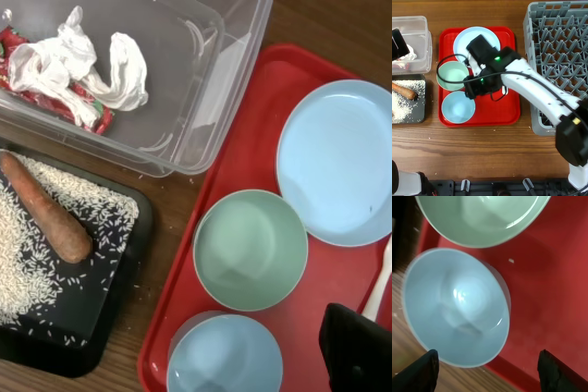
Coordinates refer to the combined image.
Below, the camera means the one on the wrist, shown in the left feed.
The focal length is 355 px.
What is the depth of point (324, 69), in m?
0.389
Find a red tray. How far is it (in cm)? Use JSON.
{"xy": [260, 109], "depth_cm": 38.8}
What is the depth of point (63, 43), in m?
0.316
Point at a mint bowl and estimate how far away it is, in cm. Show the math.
Location: (249, 249)
Edge pixels: (208, 293), (292, 208)
Apparent size = √((292 − 208)² + (293 − 208)²) = 120 px
Real size ≈ 12.1 cm
Depth = focal length × real size ÷ apparent size = 355 × 12.1 ÷ 120 = 35.8 cm
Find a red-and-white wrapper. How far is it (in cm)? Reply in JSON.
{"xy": [4, 54], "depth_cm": 32.5}
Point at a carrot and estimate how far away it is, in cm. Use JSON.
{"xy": [45, 207], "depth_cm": 32.8}
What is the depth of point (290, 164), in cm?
39.0
